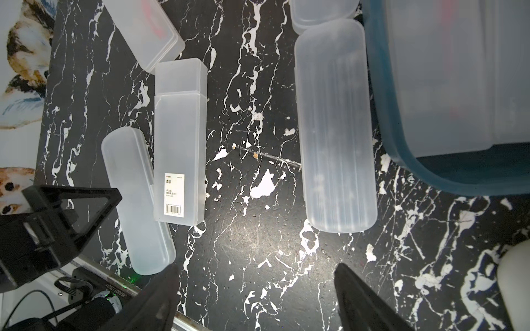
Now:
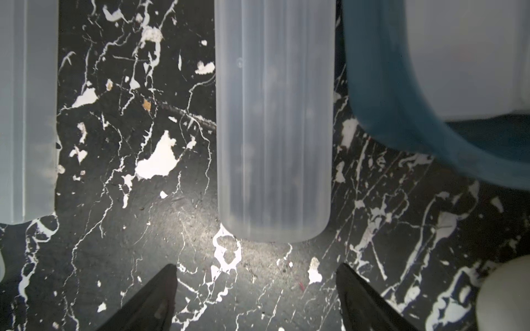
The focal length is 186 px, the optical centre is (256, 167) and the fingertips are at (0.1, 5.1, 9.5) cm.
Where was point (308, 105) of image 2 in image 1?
[357, 147]
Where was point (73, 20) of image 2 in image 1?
[213, 114]
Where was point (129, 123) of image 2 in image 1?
[245, 166]
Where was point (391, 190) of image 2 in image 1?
[420, 197]
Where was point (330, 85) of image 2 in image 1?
[369, 134]
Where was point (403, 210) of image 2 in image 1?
[431, 211]
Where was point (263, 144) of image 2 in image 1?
[329, 173]
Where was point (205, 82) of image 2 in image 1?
[290, 140]
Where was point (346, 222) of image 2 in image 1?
[390, 220]
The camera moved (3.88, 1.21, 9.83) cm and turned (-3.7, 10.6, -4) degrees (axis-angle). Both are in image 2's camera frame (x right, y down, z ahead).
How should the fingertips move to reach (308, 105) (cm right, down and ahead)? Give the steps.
Same point in image 1: (357, 147)
Lens distortion: small
Corrected for the turn = (357, 147) rotated by (3.7, -10.6, 4) degrees = (318, 142)
Disparity in y = 142 - 105 = 37 px
Pixels from centre = 142 - 167 = -25 px
Depth = (focal length * move down - pixels from centre * move ahead) / disparity = (186 * 1.21 - (-25) * 9.83) / 37 = (225.06 - (-245.75)) / 37 = 470.81 / 37 = 12.7 cm
Right of the camera ≈ 3.5 cm
Down from the camera ≈ -4.0 cm
Offset = (right, down, depth) - fingertips = (3.5, -4.0, 12.7) - (0.1, 5.1, 9.5) = (3.4, -9.1, 3.2) cm
Between the fingers? no
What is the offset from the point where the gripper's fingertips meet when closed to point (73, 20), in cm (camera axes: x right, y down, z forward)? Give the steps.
Same point in image 1: (213, 114)
Lens distortion: small
Corrected for the turn = (213, 114) rotated by (3.7, -10.6, 4) degrees = (178, 93)
Disparity in x = 178 - 73 = 105 px
Pixels from centre = 178 - 256 = -78 px
Depth = (focal length * move right - pixels from centre * move ahead) / disparity = (186 * 3.88 - (-78) * 9.83) / 105 = (721.68 - (-766.74)) / 105 = 1488.42 / 105 = 14.2 cm
Right of the camera ≈ -14.1 cm
Down from the camera ≈ -10.5 cm
Offset = (right, down, depth) - fingertips = (-14.1, -10.5, 14.2) - (0.1, 5.1, 9.5) = (-14.2, -15.6, 4.7) cm
Between the fingers? no
